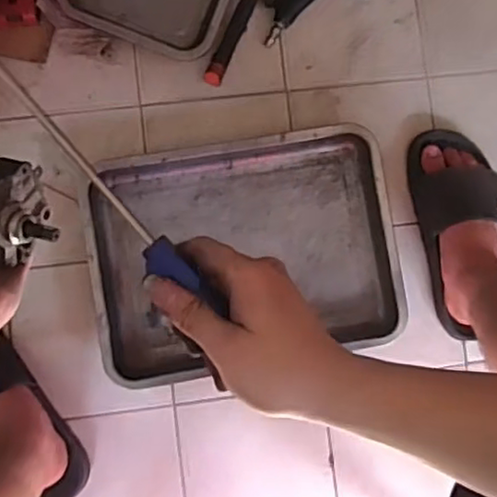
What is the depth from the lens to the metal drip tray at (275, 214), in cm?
85.6
